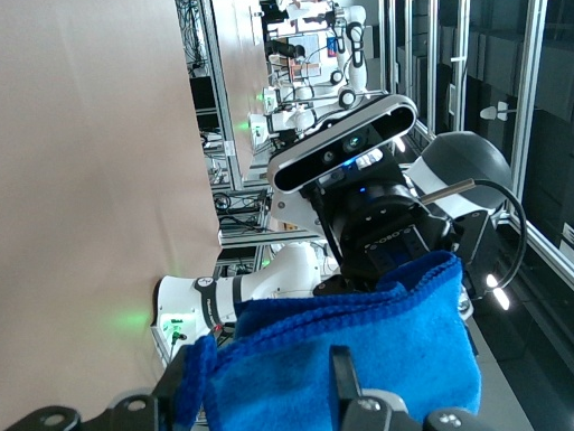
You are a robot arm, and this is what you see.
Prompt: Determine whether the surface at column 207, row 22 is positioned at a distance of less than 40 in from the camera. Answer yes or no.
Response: no

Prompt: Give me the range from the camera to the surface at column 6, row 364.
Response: around 22 in

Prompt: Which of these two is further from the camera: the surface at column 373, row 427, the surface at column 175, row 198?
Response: the surface at column 175, row 198

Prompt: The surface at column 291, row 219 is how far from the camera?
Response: around 16 in

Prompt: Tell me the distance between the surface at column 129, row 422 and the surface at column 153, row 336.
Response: around 39 in

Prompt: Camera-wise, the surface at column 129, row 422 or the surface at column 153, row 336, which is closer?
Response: the surface at column 129, row 422

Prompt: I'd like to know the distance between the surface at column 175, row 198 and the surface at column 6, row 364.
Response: around 30 in

